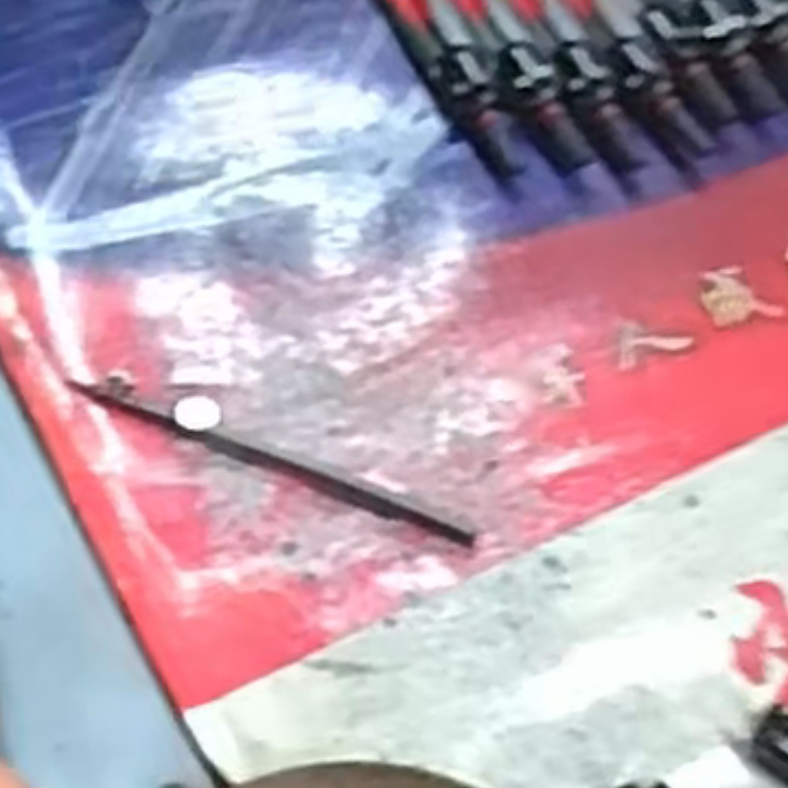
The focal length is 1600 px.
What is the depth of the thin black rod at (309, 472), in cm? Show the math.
Edge pixels: (98, 381), (477, 541)
Actual size ~ 10.2 cm
Size in the image = sqrt((477 - 98)**2 + (541 - 381)**2) = 411 px
Depth = focal length * actual size / size in the image = 1600 * 10.2 / 411 = 39.7 cm
